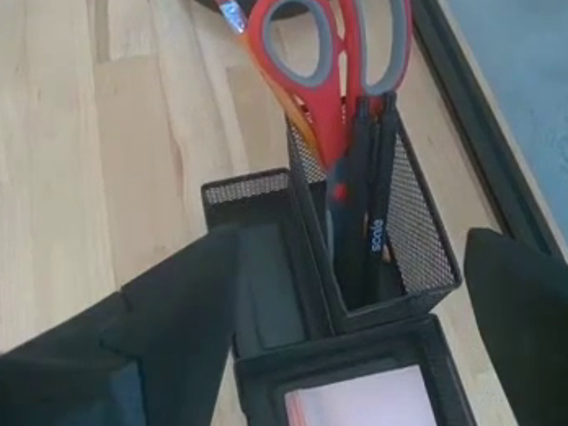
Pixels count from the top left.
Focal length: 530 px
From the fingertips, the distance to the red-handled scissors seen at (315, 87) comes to 5.4 inches.
